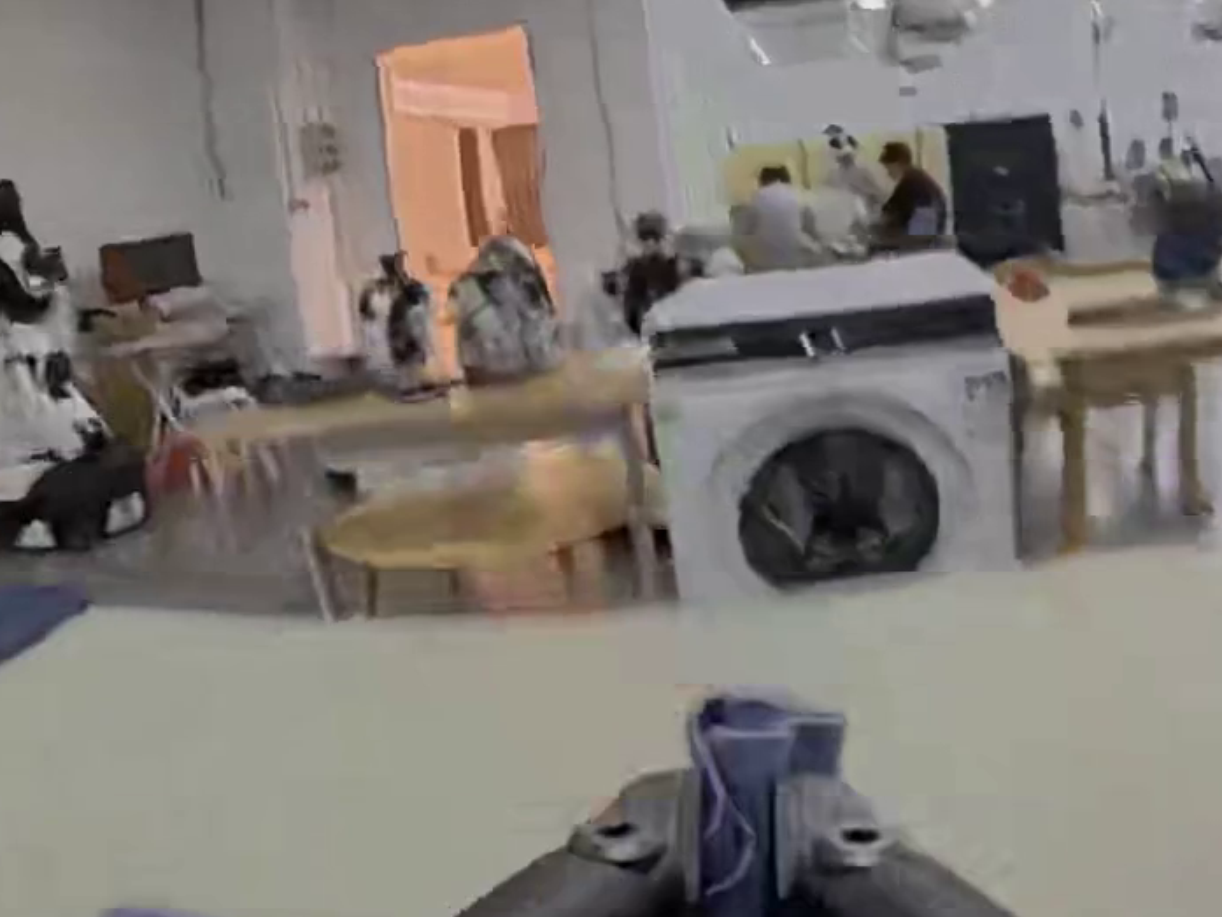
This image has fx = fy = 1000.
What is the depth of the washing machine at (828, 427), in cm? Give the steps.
Physical size ≈ 59.5 cm
Endpoints: (659, 447), (1012, 406)
Apparent size = √((1012 - 659)² + (447 - 406)²) = 355 px
Depth = focal length · physical size / apparent size = 1000 · 59.5 / 355 = 167.6 cm
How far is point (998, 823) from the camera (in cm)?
67.9
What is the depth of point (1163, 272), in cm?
205.9
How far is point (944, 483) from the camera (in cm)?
164.7
